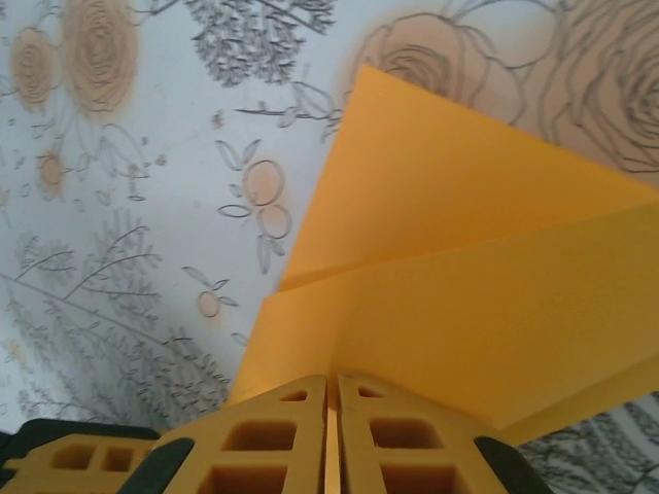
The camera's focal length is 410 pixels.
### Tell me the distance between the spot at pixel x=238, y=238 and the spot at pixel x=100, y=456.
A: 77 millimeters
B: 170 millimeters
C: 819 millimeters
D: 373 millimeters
A

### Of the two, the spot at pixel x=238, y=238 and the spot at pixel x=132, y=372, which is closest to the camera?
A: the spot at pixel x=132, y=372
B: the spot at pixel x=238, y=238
B

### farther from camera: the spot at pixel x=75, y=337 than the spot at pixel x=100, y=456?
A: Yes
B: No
A

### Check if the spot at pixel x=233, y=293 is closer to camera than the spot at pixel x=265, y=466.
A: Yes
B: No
B

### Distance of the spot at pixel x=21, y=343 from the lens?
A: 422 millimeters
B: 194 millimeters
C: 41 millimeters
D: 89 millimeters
B

